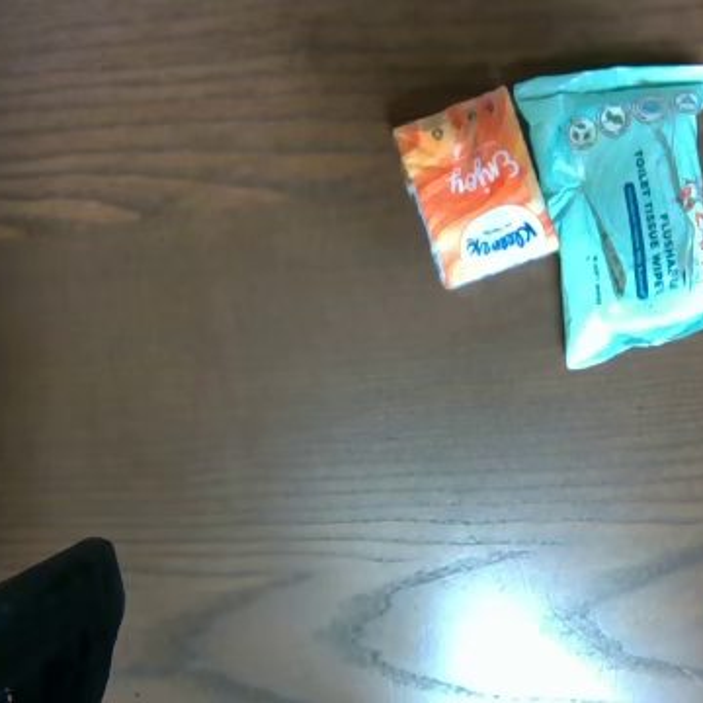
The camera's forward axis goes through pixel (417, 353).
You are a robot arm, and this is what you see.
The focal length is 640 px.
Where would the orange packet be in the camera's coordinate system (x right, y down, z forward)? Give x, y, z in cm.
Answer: (2.3, -7.3, 27.1)
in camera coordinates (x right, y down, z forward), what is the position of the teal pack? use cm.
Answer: (9.4, -3.0, 25.8)
